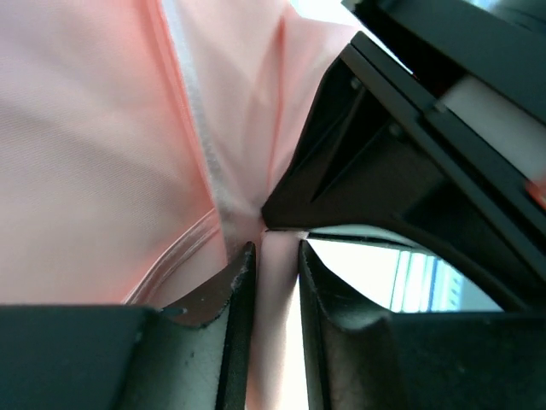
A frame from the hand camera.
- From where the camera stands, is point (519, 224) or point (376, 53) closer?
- Point (519, 224)
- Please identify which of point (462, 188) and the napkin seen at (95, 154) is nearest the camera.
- Point (462, 188)
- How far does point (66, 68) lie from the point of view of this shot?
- 110 mm
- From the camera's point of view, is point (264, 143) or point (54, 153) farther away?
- Point (264, 143)
